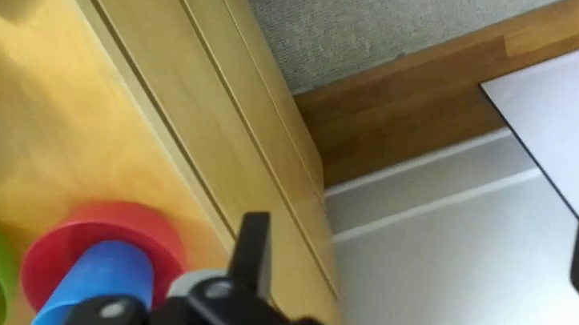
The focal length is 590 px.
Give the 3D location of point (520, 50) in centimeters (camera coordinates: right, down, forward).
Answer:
(50.6, -24.7, 127.8)

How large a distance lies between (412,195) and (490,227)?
21.4cm

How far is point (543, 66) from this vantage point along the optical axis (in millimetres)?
1306

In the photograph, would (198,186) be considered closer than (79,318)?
No

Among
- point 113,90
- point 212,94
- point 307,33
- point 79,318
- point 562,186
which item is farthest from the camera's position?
point 307,33

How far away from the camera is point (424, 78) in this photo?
1295 millimetres

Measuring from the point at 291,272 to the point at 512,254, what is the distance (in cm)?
49.0

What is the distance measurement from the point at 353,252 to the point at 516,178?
35.9 centimetres

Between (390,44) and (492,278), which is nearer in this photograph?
(492,278)

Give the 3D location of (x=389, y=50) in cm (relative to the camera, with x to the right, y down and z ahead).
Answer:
(21.5, -23.9, 125.5)

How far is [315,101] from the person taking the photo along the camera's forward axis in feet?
4.308

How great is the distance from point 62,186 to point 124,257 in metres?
0.074

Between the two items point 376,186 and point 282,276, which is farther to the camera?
point 376,186

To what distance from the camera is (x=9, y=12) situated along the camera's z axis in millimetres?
391

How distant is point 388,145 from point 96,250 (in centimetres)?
100.4

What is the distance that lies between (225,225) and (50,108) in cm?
16.8

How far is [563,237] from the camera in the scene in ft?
3.242

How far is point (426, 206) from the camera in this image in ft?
3.956

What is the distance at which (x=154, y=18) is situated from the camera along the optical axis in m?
0.532

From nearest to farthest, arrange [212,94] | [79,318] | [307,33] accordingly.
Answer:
1. [79,318]
2. [212,94]
3. [307,33]

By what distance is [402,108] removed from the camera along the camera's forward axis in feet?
4.355

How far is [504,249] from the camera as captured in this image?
1020 mm

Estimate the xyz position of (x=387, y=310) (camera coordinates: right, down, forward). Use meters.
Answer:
(0.172, 0.262, 1.023)
